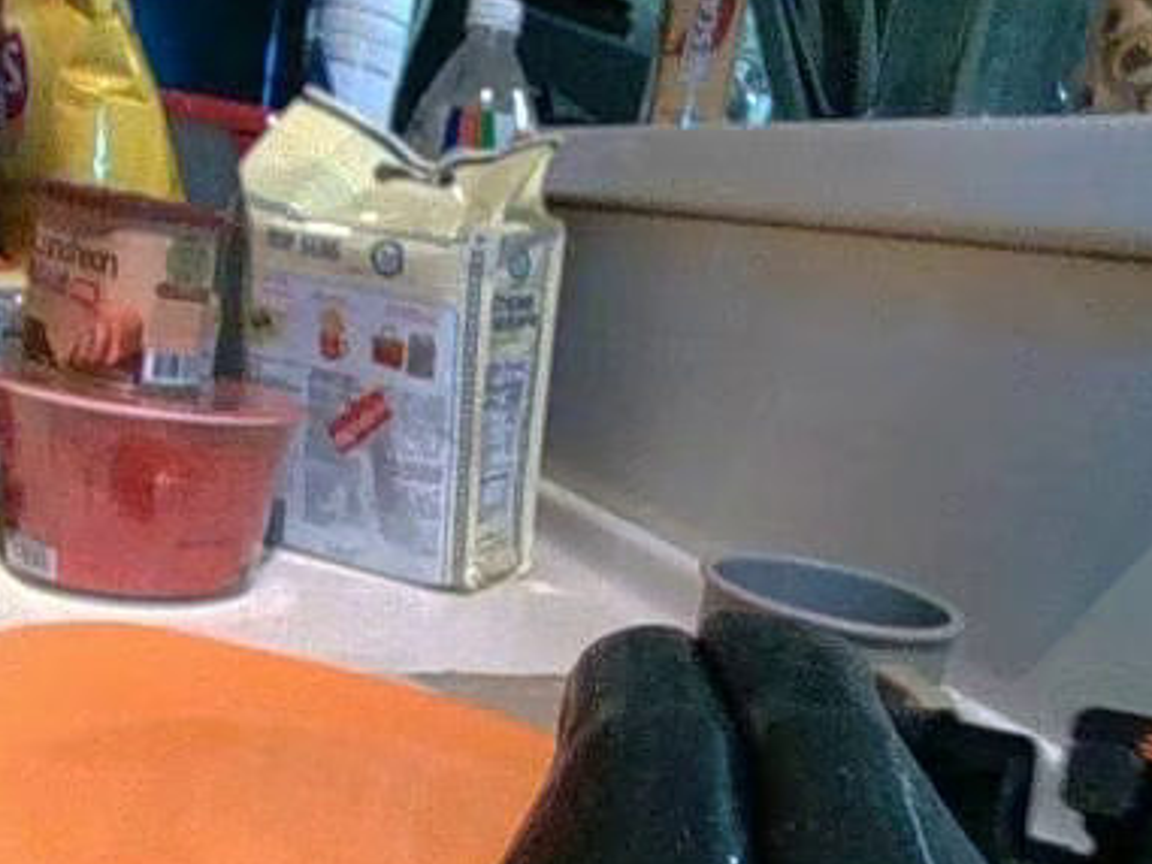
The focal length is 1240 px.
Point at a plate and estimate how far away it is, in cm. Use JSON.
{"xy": [74, 853], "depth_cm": 28.0}
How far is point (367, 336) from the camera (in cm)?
56.2
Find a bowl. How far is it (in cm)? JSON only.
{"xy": [134, 490], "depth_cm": 48.1}
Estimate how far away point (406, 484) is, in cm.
57.5
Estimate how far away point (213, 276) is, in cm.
52.1
